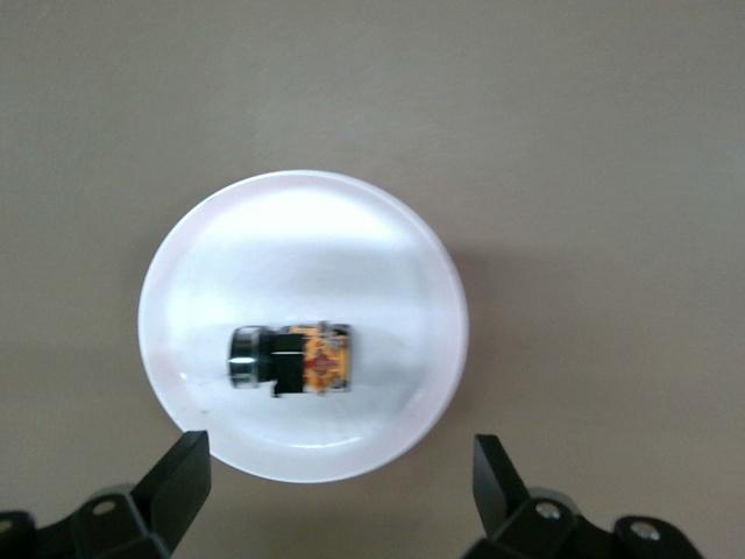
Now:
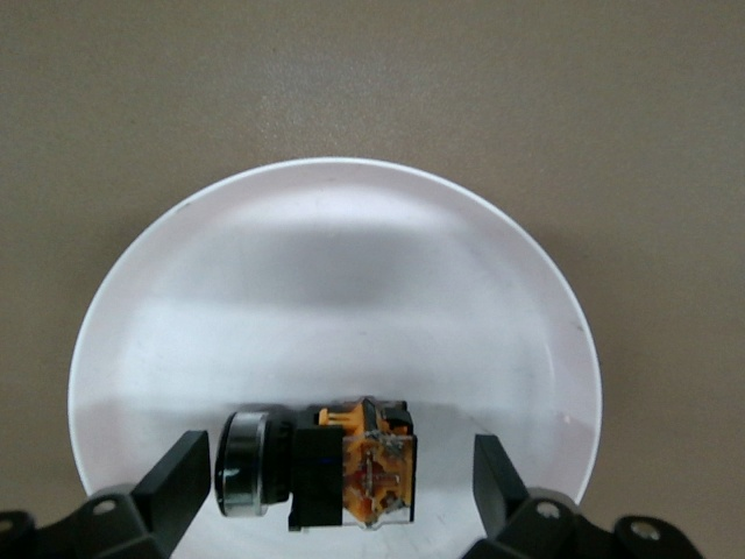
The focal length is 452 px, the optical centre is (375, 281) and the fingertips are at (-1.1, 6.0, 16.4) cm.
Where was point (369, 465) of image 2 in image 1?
[321, 355]
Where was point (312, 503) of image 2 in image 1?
[286, 378]
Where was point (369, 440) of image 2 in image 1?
[321, 339]
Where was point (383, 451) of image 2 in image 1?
[330, 346]
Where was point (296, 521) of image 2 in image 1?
[277, 390]
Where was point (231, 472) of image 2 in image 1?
[238, 359]
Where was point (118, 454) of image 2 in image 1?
[167, 358]
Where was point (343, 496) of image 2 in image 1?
[304, 374]
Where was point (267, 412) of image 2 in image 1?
[260, 328]
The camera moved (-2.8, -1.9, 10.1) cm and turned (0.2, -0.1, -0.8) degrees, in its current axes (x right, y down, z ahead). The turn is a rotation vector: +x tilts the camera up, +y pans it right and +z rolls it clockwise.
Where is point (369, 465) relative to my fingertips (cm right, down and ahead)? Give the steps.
In image 1: (321, 355)
Lens distortion: small
With the camera's turn undone = (321, 355) rotated by (-0.2, 0.1, 0.8) degrees = (321, 356)
Parallax in y = 356 − 465 = -109 px
Pixels from centre = 356 − 281 = 75 px
Depth = (focal length × move down − pixels from centre × move ahead) ÷ parallax = (452 × (-1.9) − 75 × 10.1) ÷ (-109) = (-858.8 − 757.5) ÷ (-109) = -1616.3 ÷ (-109) = 14.8 cm
Right of the camera = (x − centre x) × depth ÷ focal length = (369 − 375) × 14.8 ÷ 452 = -0.2 cm
Down from the camera = (y − centre y) × depth ÷ focal length = (465 − 281) × 14.8 ÷ 452 = 6.0 cm
From the fingertips = (right, down, depth) − fingertips = (-0.2, 6.0, 14.8) − (-1.1, 6.0, 16.4) = (0.9, 0.0, -1.6) cm
Would closing now pinch that exact spot? yes
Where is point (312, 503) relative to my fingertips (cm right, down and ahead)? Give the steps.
In image 1: (286, 378)
Lens distortion: small
With the camera's turn undone = (286, 378) rotated by (-0.2, 0.1, 0.8) degrees = (285, 378)
Parallax in y = 378 − 503 = -125 px
Pixels from centre = 378 − 281 = 97 px
Depth = (focal length × move down − pixels from centre × move ahead) ÷ parallax = (452 × (-1.9) − 97 × 10.1) ÷ (-125) = (-858.8 − 979.7) ÷ (-125) = -1838.5 ÷ (-125) = 14.7 cm
Right of the camera = (x − centre x) × depth ÷ focal length = (312 − 375) × 14.7 ÷ 452 = -2.0 cm
Down from the camera = (y − centre y) × depth ÷ focal length = (503 − 281) × 14.7 ÷ 452 = 7.2 cm
From the fingertips = (right, down, depth) − fingertips = (-2.0, 7.2, 14.7) − (-1.1, 6.0, 16.4) = (-0.9, 1.2, -1.7) cm
Would closing now pinch that exact spot? maybe
